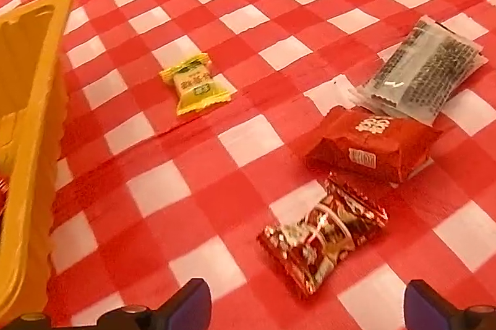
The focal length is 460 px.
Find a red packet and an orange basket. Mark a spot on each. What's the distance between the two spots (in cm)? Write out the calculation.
Red packet: pixel (372, 144), depth ≈ 20.4 cm
Orange basket: pixel (41, 81), depth ≈ 19.1 cm
Difference in the image plane ≈ 15.9 cm
Depth difference = 20.4 - 19.1 = 1.3 cm
Total distance = √(difference in the image plane² + depth difference²) = √(15.9² + 1.3²) = 16.0 cm
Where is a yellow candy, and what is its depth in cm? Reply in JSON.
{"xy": [196, 83], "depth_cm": 26.2}
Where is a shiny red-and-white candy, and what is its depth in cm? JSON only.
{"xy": [323, 236], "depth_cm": 19.3}
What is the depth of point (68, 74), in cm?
29.6
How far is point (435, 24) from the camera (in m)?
0.269
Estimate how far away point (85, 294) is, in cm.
19.5
